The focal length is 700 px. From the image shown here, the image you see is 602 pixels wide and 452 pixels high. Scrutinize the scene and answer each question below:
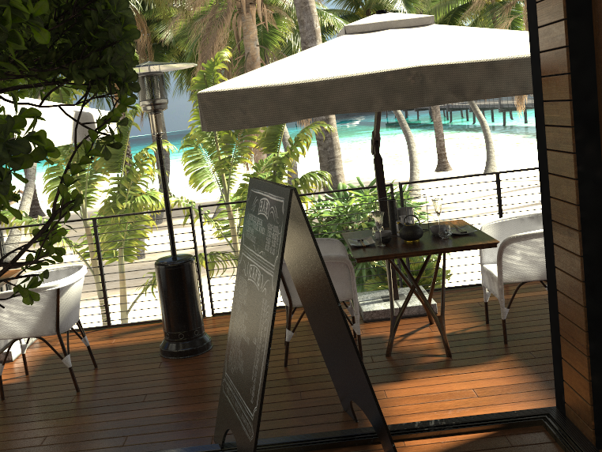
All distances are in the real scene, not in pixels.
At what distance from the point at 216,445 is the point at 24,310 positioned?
1757 millimetres

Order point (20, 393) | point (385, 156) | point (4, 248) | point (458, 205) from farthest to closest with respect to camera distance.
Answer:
point (385, 156), point (458, 205), point (4, 248), point (20, 393)

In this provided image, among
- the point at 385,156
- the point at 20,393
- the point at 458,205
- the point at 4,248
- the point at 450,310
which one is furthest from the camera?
the point at 385,156

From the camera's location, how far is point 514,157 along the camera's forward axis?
39.8m

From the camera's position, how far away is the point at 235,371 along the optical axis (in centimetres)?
358

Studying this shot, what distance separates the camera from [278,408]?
4.17 metres

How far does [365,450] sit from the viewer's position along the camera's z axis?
3.59 metres

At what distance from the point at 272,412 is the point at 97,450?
992 mm

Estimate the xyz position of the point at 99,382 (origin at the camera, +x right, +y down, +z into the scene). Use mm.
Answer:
(-1402, 1085, 4913)

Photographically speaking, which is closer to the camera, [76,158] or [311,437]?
[311,437]

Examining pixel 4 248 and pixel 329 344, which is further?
pixel 4 248

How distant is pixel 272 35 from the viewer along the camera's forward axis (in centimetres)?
2498

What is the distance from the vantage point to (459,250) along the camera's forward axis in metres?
4.50

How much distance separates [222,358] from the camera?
5.13 metres

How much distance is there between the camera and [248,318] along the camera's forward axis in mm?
3446

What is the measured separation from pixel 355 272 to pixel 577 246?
7.15 metres

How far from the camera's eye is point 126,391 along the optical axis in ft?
15.4

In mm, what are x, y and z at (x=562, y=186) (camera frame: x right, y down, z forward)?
(1221, -185, 3308)

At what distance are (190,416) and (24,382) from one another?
1.60 meters

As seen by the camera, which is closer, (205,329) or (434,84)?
(434,84)

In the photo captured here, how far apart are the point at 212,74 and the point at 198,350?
7.73 metres

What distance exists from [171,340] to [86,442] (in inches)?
52.6

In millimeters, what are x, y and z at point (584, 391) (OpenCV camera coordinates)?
(1330, 775, 3379)
